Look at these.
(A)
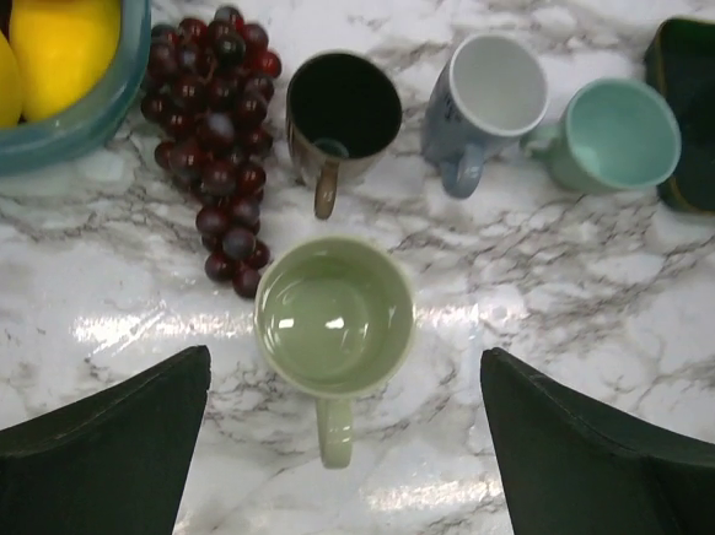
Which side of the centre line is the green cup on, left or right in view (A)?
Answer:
right
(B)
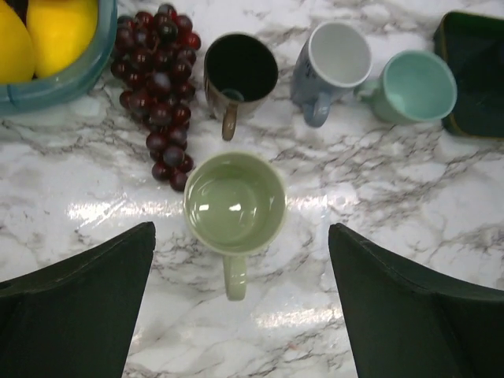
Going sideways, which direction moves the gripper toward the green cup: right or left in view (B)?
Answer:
right
